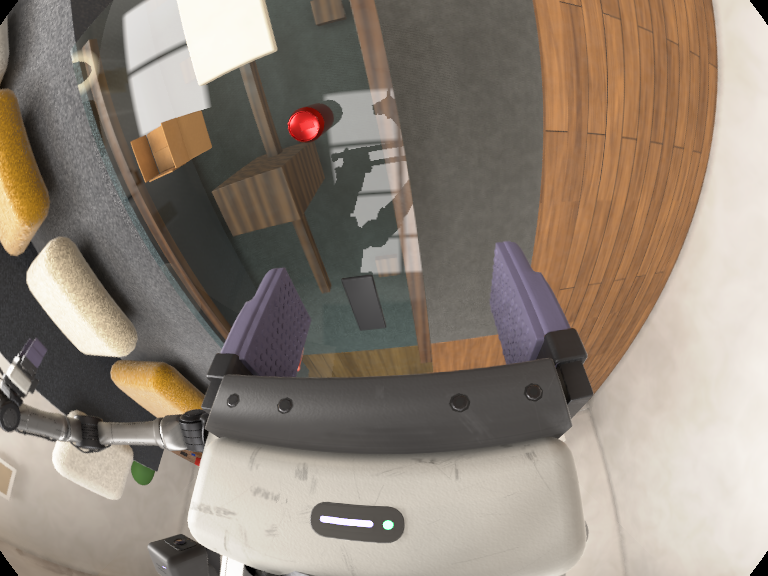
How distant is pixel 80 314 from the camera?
2.054ft

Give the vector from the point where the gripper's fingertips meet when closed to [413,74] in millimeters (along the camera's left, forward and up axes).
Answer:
(-97, 633, 731)

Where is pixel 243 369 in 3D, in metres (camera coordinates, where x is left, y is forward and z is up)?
(0.051, 0.090, -0.030)

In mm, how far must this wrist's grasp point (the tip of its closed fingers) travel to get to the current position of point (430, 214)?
1067

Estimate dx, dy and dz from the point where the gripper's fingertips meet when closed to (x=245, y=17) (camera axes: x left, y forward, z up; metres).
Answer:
(0.270, 0.179, 0.519)

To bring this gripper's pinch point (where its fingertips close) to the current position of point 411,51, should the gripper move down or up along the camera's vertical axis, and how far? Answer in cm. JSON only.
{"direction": "up", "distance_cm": 79.7}

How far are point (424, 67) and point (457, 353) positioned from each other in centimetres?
163.9

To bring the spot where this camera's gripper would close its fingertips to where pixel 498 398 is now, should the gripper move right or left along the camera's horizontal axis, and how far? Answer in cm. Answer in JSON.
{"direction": "right", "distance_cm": 2.2}

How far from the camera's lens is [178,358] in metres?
1.189

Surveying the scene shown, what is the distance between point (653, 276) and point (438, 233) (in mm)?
1667

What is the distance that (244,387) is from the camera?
2.77 inches

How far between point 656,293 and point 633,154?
1264mm

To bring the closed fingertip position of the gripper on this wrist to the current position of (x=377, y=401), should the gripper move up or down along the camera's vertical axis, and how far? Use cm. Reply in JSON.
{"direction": "down", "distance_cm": 2.8}

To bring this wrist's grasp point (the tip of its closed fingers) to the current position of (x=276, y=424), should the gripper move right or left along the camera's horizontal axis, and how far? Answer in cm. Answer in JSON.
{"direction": "left", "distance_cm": 3.1}

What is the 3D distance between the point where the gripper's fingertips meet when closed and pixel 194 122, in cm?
62.4

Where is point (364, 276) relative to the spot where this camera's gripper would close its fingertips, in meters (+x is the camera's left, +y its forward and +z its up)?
(0.056, 0.625, 0.030)

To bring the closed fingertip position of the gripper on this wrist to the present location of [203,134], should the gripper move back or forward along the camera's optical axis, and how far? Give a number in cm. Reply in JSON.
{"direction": "forward", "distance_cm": 34.1}

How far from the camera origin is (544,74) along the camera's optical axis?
0.715 metres

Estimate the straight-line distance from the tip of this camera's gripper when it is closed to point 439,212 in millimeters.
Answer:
1069

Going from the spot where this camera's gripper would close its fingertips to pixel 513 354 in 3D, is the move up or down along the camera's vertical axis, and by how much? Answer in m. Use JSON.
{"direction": "down", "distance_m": 0.026}
